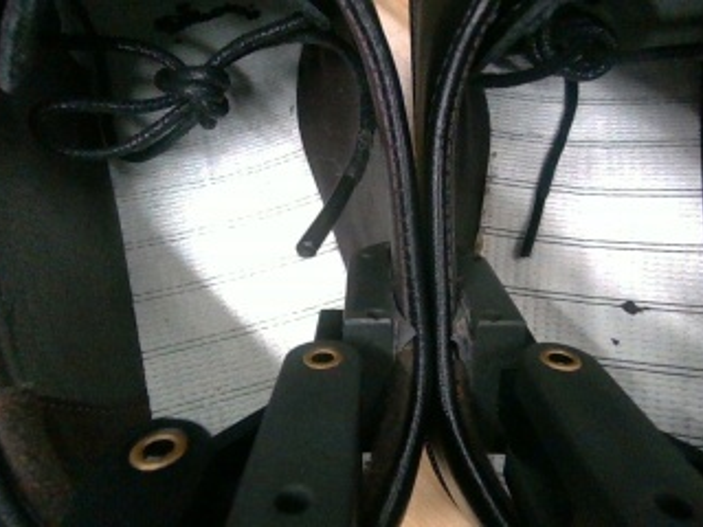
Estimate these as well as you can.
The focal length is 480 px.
the spot at pixel (405, 429) or the spot at pixel (163, 341) nearer to camera
Answer in a sentence. Answer: The nearer to the camera, of the spot at pixel (405, 429) and the spot at pixel (163, 341), is the spot at pixel (405, 429).
What's the camera's distance to the spot at pixel (442, 218)? Answer in a sentence. Answer: The spot at pixel (442, 218) has a depth from the camera of 8.4 cm.
Estimate depth: the spot at pixel (214, 247). Answer in a sentence. Answer: Along the camera's viewing axis, the spot at pixel (214, 247) is 18.6 cm out.
Order the spot at pixel (106, 124) and the spot at pixel (464, 405) by distance to the camera: which is closest? Answer in a sentence. Answer: Of the spot at pixel (106, 124) and the spot at pixel (464, 405), nearest the camera position is the spot at pixel (464, 405).
Depth to the spot at pixel (288, 260), please. Answer in a sentence. Answer: The distance between the lens and the spot at pixel (288, 260) is 18.3 cm.
How far is the spot at pixel (405, 429) to the spot at pixel (288, 260)? Answer in a sentence. Answer: The direct distance between the spot at pixel (405, 429) and the spot at pixel (288, 260) works out to 11.4 cm.
